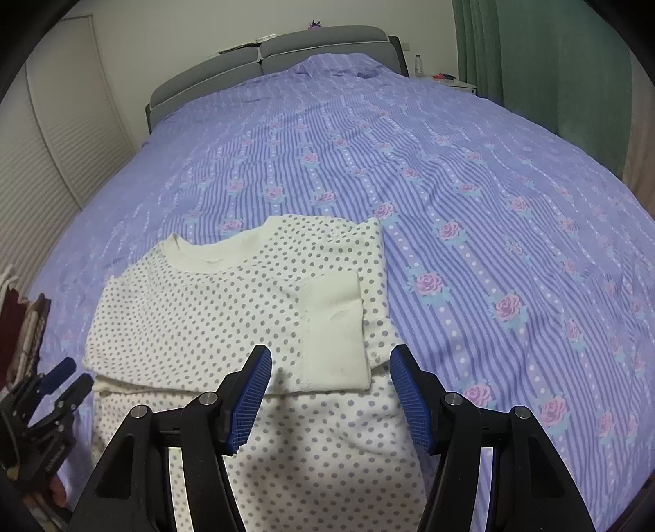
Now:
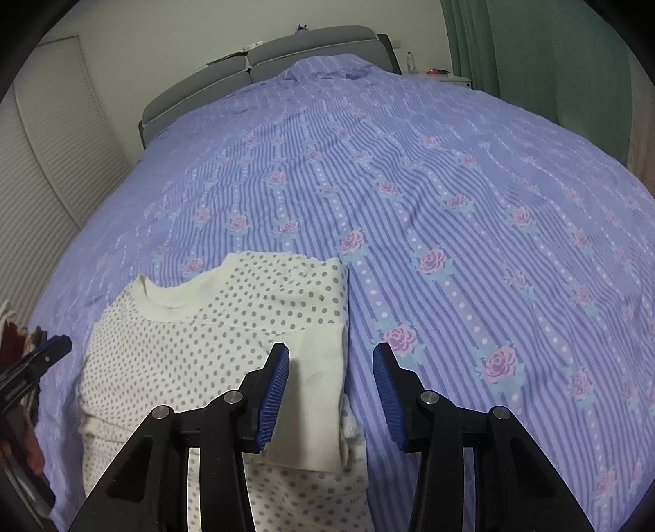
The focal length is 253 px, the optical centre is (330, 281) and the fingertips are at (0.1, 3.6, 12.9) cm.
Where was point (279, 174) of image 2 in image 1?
[312, 154]
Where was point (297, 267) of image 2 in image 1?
[339, 227]
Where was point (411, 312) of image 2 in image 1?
[436, 264]
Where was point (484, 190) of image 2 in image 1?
[489, 181]
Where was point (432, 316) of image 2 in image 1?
[453, 268]
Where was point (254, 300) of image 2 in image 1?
[302, 251]
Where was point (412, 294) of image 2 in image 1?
[435, 252]
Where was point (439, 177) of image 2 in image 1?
[452, 168]
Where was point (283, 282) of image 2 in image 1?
[327, 238]
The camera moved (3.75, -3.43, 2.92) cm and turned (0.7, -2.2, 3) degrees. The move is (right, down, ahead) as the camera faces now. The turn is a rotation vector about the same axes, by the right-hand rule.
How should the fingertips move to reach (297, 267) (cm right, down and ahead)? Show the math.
In image 1: (339, 227)
Lens distortion: small
With the camera's turn undone = (339, 227) rotated by (-0.7, 2.2, -3) degrees = (346, 229)
Disparity in x = 346 - 297 = 49 px
Pixels from centre = 346 - 330 = 16 px
Depth = (focal length * move right - pixels from centre * move ahead) / disparity = (253 * 3.75 - 16 * 2.92) / 49 = (948.75 - 46.72) / 49 = 902.03 / 49 = 18.4 cm
Right of the camera = (x - centre x) * depth / focal length = (297 - 330) * 18.4 / 253 = -2.4 cm
Down from the camera = (y - centre y) * depth / focal length = (267 - 281) * 18.4 / 253 = -1.0 cm
Offset = (right, down, depth) - fingertips = (-2.4, -1.0, 18.4) - (0.1, 3.6, 12.9) = (-2.5, -4.6, 5.5) cm
Between the fingers? no
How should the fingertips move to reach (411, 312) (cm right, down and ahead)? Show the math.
In image 1: (436, 264)
Lens distortion: small
With the camera's turn undone = (436, 264) rotated by (-0.7, 2.2, -3) degrees = (447, 261)
Disparity in y = 261 - 312 = -51 px
Pixels from centre = 261 - 281 = -20 px
Depth = (focal length * move down - pixels from centre * move ahead) / disparity = (253 * (-3.43) - (-20) * 2.92) / (-51) = (-867.79 - (-58.4)) / (-51) = -809.39 / (-51) = 15.9 cm
Right of the camera ~ 5.3 cm
Down from the camera ~ 2.0 cm
Offset = (right, down, depth) - fingertips = (5.3, 2.0, 15.9) - (0.1, 3.6, 12.9) = (5.2, -1.6, 3.0) cm
Between the fingers? no
